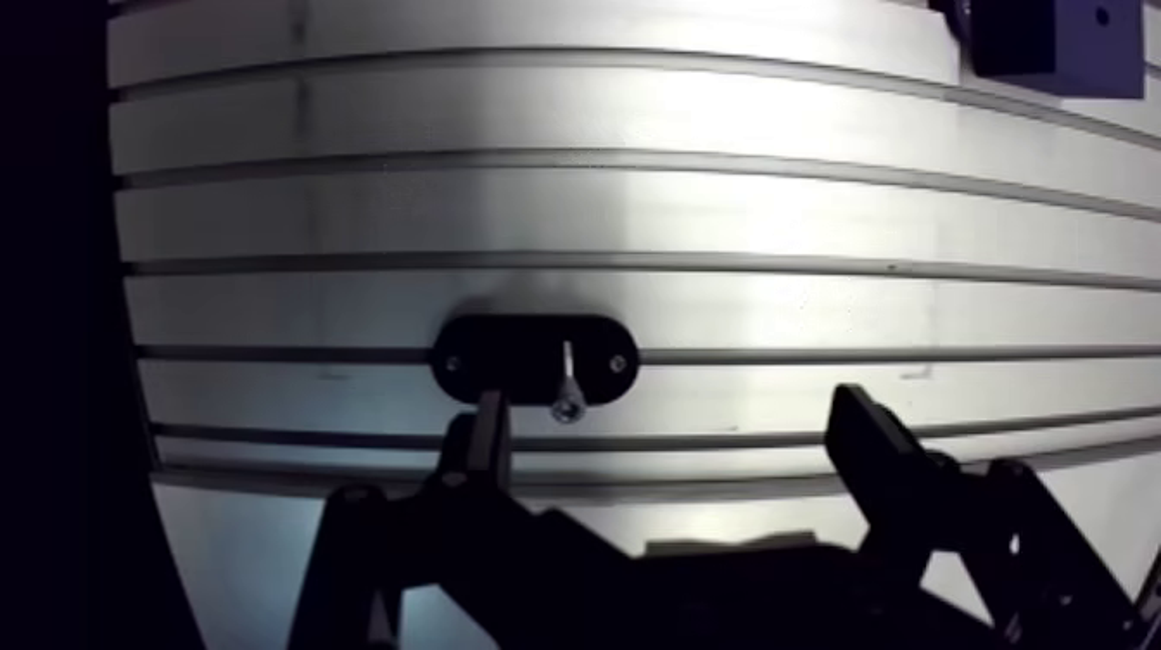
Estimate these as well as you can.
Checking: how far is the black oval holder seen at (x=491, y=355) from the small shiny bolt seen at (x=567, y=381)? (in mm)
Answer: Roughly 46 millimeters
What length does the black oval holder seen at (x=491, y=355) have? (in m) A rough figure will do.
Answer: Roughly 0.11 meters
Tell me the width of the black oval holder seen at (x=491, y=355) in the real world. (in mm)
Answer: Roughly 44 millimeters
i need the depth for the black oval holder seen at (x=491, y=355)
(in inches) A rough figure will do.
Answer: Roughly 13 inches
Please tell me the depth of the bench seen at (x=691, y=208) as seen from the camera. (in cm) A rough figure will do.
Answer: Roughly 32 centimeters
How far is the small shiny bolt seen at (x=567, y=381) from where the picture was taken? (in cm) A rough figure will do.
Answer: Roughly 30 centimeters
